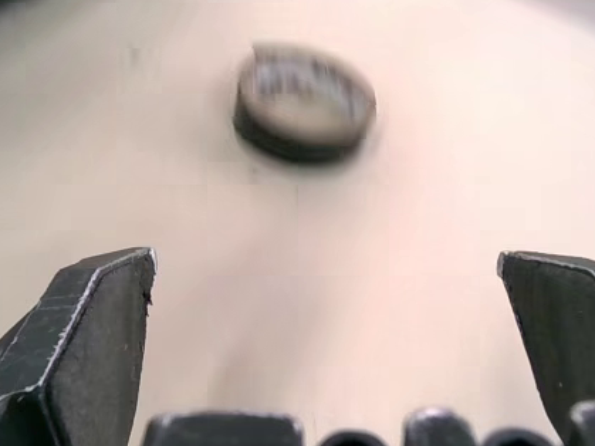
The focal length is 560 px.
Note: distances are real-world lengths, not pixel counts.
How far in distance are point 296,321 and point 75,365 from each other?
9.6 centimetres

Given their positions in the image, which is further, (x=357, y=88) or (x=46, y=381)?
(x=357, y=88)

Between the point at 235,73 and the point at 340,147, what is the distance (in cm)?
6.0

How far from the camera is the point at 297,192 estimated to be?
0.20 m

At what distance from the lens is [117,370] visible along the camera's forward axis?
78 millimetres

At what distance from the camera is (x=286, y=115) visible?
0.20 meters

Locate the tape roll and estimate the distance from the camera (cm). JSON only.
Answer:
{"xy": [301, 101], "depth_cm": 20.8}

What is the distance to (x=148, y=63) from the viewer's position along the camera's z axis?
0.22 m

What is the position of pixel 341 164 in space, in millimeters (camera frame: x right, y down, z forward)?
(17, -22, 211)

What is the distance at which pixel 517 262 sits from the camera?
99 mm

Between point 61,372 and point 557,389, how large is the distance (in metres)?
0.07

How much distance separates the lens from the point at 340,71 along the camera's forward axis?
0.22 metres

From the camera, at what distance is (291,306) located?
0.16m

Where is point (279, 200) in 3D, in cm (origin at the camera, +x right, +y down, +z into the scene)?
(-0.6, -0.8, 19.2)

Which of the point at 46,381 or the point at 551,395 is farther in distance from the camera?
the point at 551,395

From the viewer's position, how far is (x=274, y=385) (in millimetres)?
142

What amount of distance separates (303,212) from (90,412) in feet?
0.43

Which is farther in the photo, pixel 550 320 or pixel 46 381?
pixel 550 320
